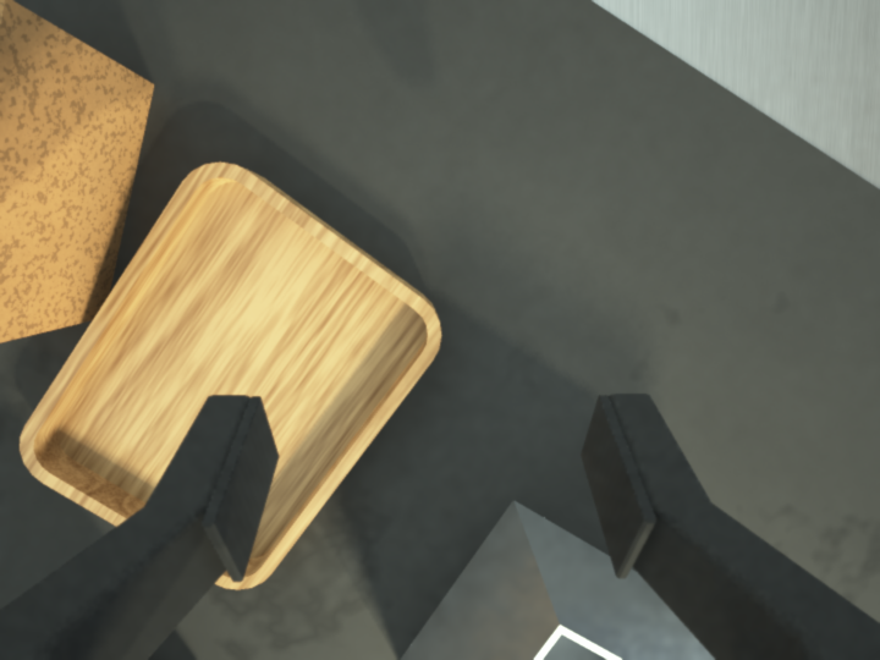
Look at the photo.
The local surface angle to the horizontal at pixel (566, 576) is 90°.
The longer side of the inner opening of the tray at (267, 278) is 12.7 centimeters.
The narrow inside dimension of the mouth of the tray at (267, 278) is 9.4 centimeters.
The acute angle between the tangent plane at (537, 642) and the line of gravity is 1°.
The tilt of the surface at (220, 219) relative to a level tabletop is 0°.
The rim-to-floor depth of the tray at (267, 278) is 1.2 centimeters.
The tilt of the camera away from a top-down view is 11°.
